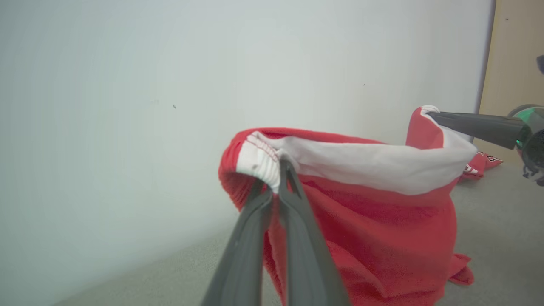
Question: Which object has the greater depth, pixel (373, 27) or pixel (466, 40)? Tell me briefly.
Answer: The more distant is pixel (466, 40).

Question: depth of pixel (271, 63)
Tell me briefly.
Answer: It's 51.1 centimetres away.

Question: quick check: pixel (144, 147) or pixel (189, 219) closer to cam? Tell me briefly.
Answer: That would be pixel (144, 147).

